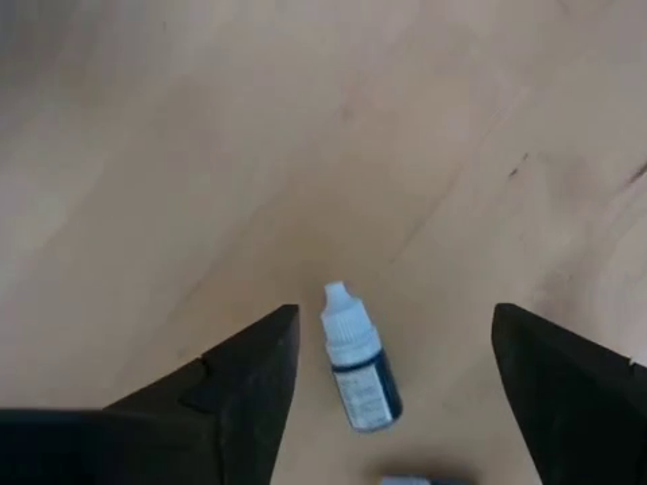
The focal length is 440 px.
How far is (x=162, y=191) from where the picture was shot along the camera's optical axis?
0.149m

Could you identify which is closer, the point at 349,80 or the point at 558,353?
the point at 558,353

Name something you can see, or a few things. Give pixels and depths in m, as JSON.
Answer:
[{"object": "dark bottle", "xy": [357, 375], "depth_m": 0.141}]

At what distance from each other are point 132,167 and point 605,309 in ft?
0.597

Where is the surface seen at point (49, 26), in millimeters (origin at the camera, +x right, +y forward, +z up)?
(-88, 145, 70)

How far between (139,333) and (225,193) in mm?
55

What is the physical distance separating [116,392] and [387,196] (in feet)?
0.376

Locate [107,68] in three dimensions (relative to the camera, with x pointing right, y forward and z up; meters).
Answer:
(-0.071, 0.146, 0.057)

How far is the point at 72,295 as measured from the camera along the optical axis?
14.7 cm

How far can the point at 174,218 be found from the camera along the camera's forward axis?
0.150m

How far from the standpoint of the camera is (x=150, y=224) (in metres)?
0.149

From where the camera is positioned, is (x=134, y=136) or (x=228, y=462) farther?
(x=134, y=136)

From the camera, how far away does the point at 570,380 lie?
0.070 meters

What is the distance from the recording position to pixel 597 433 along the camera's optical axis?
6.3 cm

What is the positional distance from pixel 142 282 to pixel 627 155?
18.6cm

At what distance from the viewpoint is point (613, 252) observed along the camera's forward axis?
0.540 ft

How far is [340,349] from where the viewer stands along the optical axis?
142 mm
